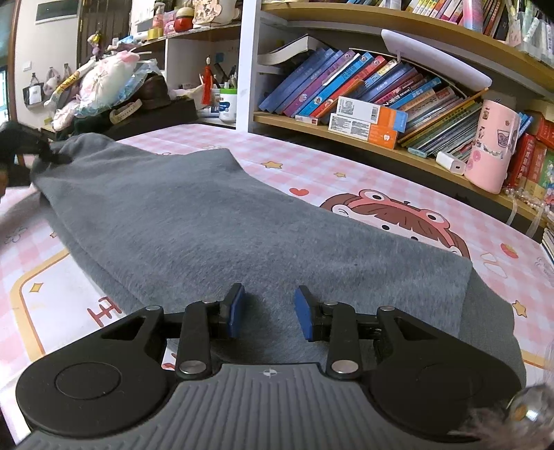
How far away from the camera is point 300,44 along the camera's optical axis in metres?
0.452

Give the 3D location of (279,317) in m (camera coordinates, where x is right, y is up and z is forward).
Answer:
(0.006, -0.045, 0.126)

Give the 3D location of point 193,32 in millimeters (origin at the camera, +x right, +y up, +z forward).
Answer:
(-231, 613, 606)

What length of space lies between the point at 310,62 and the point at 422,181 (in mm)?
366

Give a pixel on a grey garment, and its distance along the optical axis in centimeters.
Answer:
(208, 222), 18.8 centimeters

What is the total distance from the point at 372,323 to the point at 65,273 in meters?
0.221

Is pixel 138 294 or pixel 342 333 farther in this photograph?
pixel 138 294

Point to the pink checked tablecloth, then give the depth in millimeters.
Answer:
(346, 173), 400 millimeters

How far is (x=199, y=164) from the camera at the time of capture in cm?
27.2

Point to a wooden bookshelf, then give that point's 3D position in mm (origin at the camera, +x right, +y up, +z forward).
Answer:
[412, 160], at (272, 129, 417)

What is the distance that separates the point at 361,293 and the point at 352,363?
0.086 m

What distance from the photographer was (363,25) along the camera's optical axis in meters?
0.414

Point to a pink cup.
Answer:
[492,145]

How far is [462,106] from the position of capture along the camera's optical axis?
14.04 inches

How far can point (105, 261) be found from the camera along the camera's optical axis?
151 mm

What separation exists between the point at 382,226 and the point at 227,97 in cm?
56.7

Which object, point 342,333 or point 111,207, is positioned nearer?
point 342,333

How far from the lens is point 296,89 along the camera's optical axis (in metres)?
0.552

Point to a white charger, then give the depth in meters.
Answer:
(450, 164), 0.373 meters

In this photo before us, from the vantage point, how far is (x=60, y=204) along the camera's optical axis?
0.656 ft

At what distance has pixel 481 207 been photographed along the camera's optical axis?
0.370 m

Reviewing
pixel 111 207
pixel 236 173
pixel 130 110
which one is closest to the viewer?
pixel 111 207
